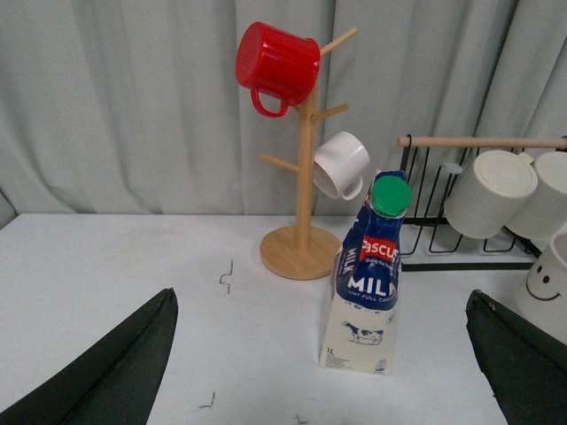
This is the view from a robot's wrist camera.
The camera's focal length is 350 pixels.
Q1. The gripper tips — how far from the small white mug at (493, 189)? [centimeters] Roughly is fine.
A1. 39

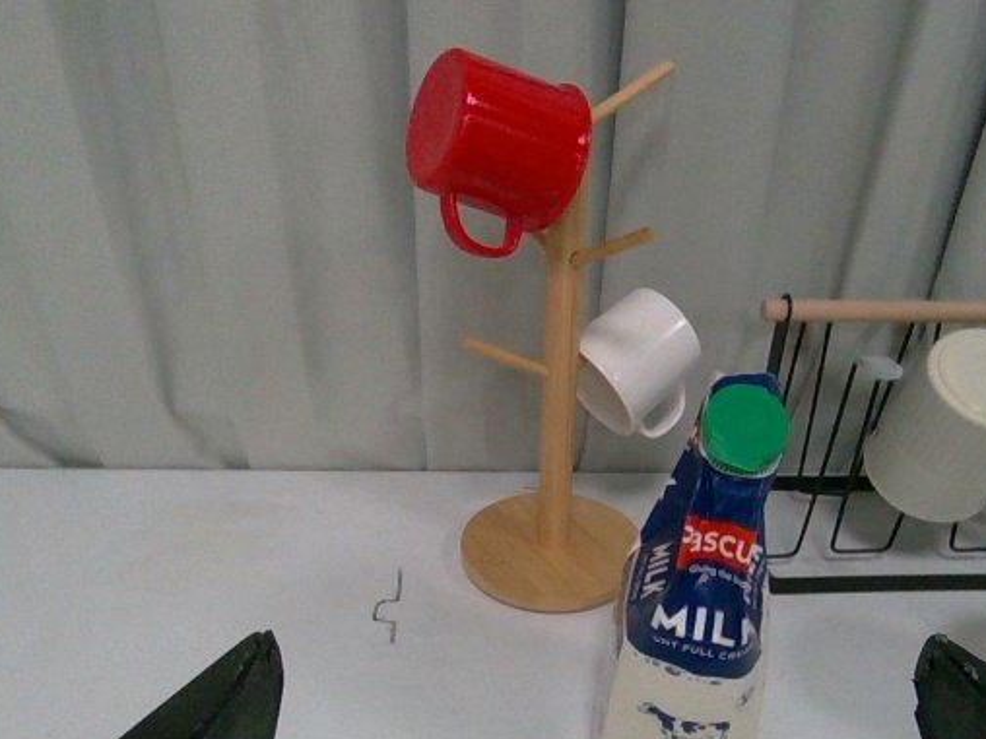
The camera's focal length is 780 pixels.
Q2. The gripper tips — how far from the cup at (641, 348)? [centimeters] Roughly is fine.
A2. 38

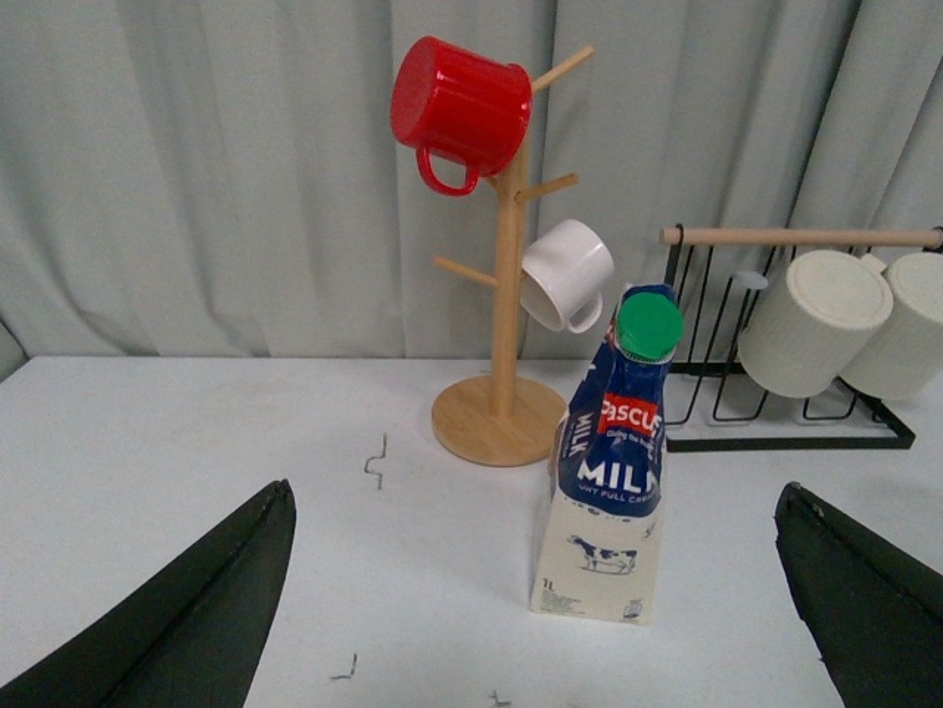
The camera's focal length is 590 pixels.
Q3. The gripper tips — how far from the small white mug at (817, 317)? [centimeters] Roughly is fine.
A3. 39

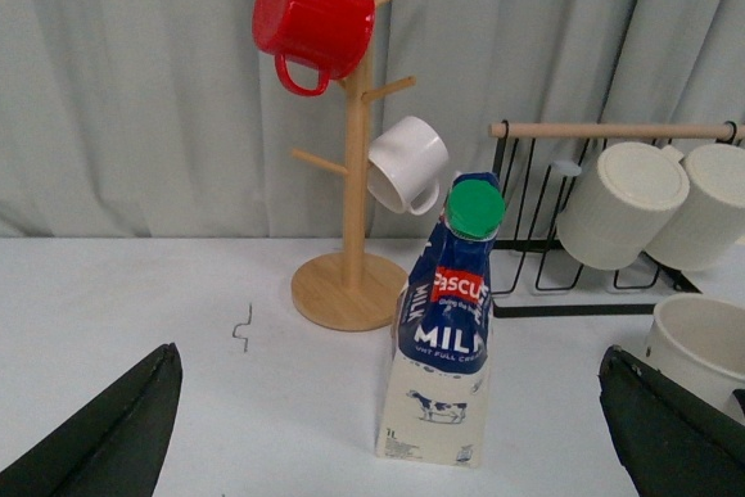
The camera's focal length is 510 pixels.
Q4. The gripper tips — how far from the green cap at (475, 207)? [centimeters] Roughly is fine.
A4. 18

